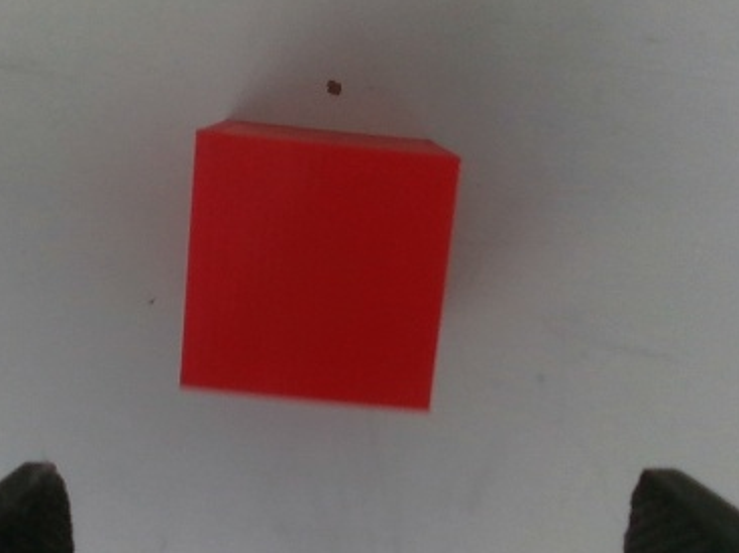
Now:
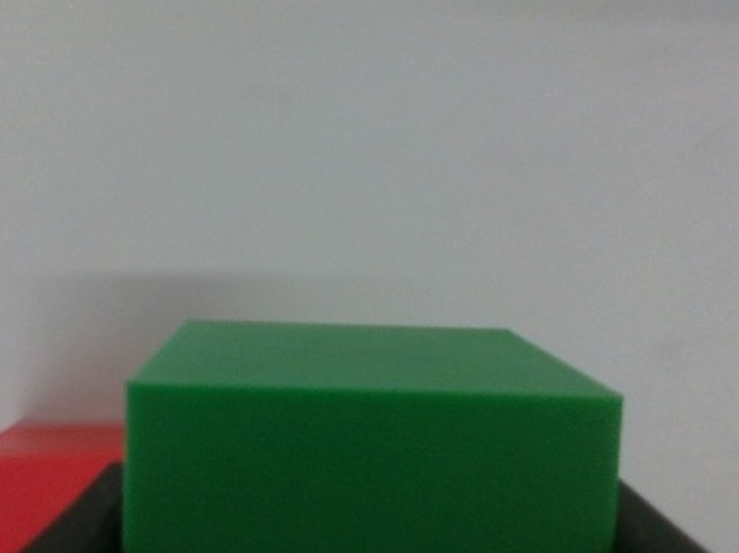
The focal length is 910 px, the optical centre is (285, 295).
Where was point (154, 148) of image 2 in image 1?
out of view
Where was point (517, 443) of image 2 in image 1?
moved
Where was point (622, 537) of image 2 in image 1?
on the gripper
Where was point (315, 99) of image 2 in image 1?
out of view
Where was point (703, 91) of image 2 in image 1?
out of view
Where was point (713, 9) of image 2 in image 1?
out of view
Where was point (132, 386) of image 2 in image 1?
moved
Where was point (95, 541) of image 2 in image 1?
on the gripper
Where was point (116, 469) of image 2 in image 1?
on the gripper
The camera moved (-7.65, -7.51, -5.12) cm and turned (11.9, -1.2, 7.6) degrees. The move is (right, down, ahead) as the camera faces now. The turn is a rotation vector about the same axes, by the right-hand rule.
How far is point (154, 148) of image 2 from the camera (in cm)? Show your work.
Same point in image 1: out of view, so can't triangulate
Estimated depth ~ 27.0 cm
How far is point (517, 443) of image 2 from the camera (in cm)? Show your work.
Same point in image 1: it moved, so can't triangulate
Estimated depth ~ 9.4 cm
